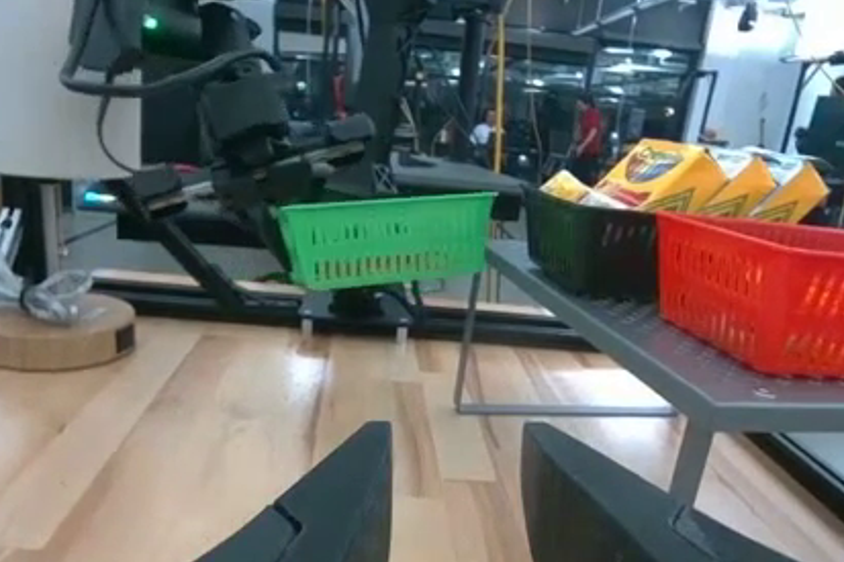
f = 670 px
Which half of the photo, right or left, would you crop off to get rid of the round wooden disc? Left
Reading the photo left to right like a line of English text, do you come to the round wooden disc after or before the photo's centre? Before
